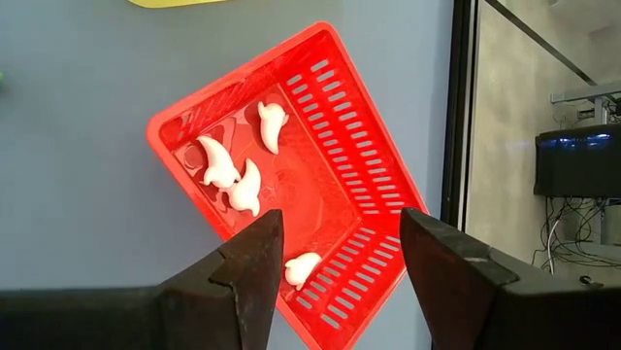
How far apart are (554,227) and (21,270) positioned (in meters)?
2.72

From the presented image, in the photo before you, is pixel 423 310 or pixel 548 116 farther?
pixel 548 116

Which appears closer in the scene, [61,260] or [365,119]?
[61,260]

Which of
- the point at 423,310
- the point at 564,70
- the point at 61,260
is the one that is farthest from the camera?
the point at 564,70

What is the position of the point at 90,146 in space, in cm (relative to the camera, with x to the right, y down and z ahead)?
(-10.9, -1.5, 15.6)

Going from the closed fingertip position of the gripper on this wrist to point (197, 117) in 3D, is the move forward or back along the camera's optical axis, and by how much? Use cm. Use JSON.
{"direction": "forward", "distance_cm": 4.0}

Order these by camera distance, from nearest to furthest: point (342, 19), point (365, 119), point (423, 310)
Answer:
point (423, 310) < point (365, 119) < point (342, 19)

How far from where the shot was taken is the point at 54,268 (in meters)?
0.15

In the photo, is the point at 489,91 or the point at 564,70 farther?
the point at 564,70

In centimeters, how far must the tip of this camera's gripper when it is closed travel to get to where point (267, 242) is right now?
3.5

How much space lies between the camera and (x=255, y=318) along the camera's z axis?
0.07 m

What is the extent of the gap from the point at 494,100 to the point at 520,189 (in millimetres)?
596

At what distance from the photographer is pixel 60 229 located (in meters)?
0.15

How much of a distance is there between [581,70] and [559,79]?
16.93 inches

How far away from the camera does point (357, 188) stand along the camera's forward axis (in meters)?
0.23

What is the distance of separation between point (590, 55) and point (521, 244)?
1.93 m

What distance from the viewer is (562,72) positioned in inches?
93.95

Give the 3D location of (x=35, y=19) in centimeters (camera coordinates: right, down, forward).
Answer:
(-12.7, -7.2, 14.6)

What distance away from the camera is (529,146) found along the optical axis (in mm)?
2045

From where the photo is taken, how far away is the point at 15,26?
142 millimetres

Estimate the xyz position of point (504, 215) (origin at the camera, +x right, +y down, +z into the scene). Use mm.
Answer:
(1146, 232, 1847)

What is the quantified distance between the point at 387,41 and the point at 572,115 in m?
2.90

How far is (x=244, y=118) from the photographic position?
0.645 feet

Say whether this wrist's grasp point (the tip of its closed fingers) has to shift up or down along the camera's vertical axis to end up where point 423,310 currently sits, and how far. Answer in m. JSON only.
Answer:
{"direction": "down", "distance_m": 0.020}

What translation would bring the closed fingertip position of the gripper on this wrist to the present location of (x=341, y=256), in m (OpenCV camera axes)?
(0.012, 0.039, 0.117)

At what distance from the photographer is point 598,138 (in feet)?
6.05

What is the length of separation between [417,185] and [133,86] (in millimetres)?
238
